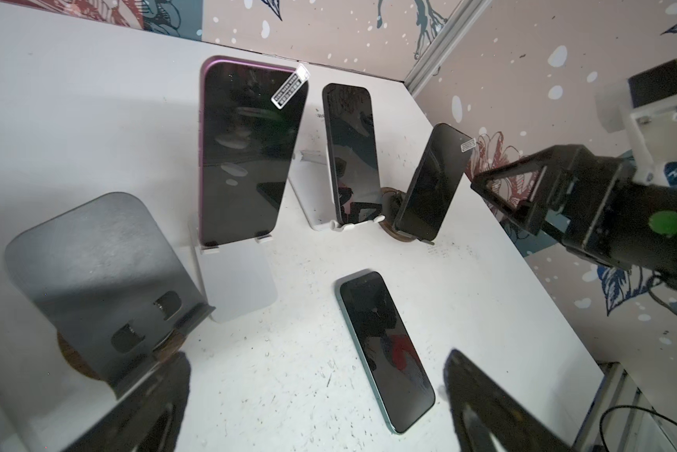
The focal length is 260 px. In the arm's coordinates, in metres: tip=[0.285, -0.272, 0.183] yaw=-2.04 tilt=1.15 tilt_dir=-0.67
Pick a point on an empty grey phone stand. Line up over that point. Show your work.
Empty grey phone stand: pixel (97, 267)
Where the gripper would land: (225, 398)
Gap right in the picture ≈ -0.099 m
Gap up in the picture ≈ 0.054 m
Picture right, in the arm's axes = (cos(yaw), sin(yaw)) = (cos(-2.04), sin(-2.04)) = (-0.452, -0.892)
Picture up, in the arm's axes = (-sin(yaw), cos(yaw)) = (0.892, -0.452)
Move = gap right × picture right + gap up × picture up = -0.099 × (-0.452, -0.892) + 0.054 × (0.892, -0.452) = (0.093, 0.064) m
New position = tip + move = (0.285, -0.272) + (0.093, 0.064) = (0.378, -0.208) m
Distance to move = √(0.093² + 0.064²) = 0.113 m
Lined up before moving (within 0.02 m)? 0.113 ≥ 0.02, so no
